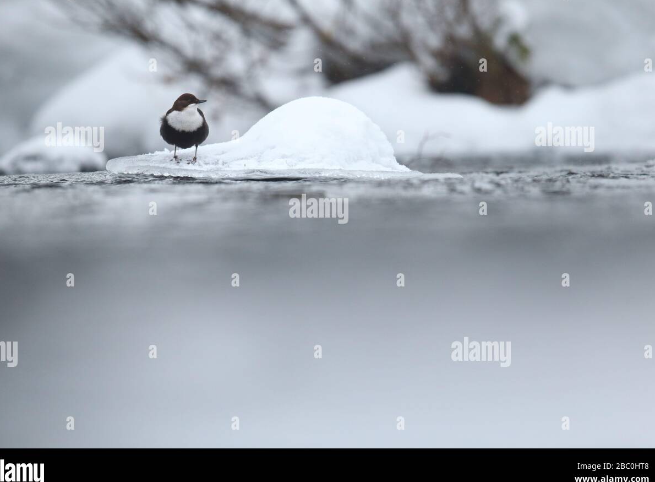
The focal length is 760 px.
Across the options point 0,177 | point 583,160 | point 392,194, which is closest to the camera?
point 392,194

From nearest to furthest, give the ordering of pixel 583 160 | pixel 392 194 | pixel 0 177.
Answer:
pixel 392 194, pixel 0 177, pixel 583 160

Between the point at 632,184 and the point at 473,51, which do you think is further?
the point at 473,51

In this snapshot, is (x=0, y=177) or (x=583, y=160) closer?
(x=0, y=177)

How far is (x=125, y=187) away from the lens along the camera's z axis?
4.43 metres

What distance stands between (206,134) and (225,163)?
352mm

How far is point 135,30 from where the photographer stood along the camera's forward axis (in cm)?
669

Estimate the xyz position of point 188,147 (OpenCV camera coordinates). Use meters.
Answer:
(-0.91, -0.61, 5.00)

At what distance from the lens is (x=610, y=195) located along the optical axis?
15.3 feet

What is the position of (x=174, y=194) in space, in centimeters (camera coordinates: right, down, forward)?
(-86, -26, 427)

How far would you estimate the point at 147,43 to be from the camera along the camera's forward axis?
6757mm

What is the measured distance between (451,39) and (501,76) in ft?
1.92

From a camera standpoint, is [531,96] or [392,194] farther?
[531,96]

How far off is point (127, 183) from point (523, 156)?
3276mm

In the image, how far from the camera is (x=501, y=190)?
15.1 ft

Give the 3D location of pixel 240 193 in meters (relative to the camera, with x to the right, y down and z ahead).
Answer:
(-0.49, -0.27, 4.31)

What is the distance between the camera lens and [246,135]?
191 inches

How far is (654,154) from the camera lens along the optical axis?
19.9ft

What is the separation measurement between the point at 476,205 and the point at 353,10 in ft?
10.0

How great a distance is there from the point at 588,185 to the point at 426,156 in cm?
145

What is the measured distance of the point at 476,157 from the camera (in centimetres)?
632

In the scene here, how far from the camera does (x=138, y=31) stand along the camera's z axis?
22.0ft

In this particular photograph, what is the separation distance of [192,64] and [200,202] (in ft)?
9.87
